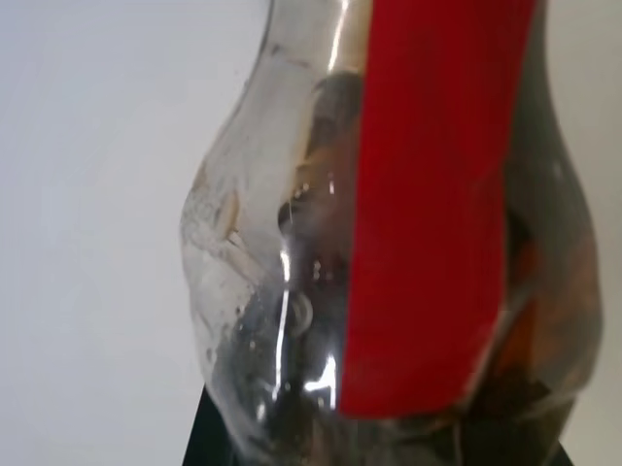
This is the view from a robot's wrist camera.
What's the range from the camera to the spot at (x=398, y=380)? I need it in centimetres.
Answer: 7.0 centimetres.
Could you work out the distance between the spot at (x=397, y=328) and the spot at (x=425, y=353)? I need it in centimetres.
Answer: 1.7 centimetres.
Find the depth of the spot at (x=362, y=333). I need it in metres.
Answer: 0.098 metres.
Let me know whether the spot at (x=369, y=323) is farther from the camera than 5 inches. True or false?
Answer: False.
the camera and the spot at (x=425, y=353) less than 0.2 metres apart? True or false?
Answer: True.
